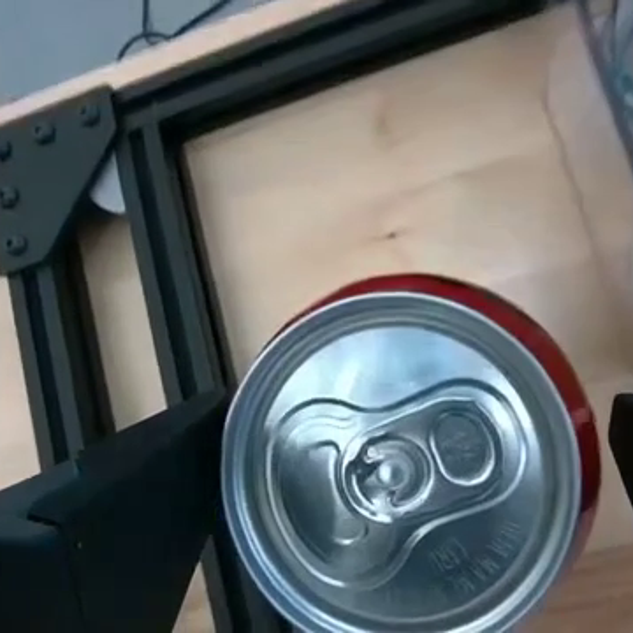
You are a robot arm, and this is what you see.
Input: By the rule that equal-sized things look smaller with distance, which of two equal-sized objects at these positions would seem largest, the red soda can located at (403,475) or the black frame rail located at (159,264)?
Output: the red soda can
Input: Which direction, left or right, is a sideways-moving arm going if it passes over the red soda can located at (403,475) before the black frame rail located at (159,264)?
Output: left
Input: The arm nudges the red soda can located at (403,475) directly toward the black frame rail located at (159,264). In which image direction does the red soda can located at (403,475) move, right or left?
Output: left
